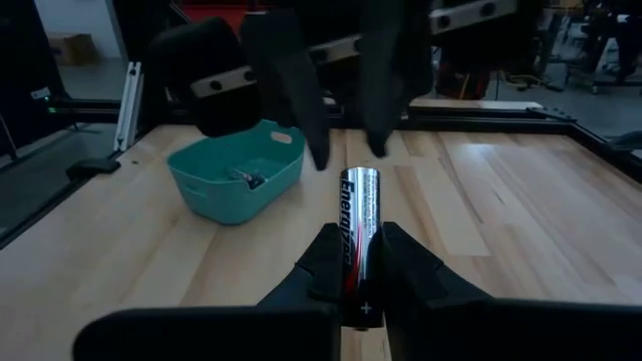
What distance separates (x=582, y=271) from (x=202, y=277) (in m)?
0.341

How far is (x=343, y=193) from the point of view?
0.351 feet

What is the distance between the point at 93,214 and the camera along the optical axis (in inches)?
14.04

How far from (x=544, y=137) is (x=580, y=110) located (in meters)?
3.314

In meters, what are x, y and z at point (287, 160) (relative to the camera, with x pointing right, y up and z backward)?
(-0.049, 0.028, -0.434)

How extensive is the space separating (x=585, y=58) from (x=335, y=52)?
5.202 m

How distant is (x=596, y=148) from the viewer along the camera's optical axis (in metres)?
0.497

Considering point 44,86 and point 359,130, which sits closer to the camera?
point 359,130

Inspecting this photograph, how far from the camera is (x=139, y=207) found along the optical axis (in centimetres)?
36.9

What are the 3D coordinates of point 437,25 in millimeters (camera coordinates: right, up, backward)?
(54, 74, -153)

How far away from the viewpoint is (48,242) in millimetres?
316

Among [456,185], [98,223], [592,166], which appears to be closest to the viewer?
[98,223]

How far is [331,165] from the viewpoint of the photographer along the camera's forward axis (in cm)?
45.7

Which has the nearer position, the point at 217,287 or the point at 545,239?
the point at 217,287

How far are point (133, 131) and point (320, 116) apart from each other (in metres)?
0.493

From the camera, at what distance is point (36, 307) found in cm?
25.3

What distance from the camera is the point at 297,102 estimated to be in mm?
126

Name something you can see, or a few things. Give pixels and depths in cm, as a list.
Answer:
- silver-and-black battery [358, 205]: 10.3 cm
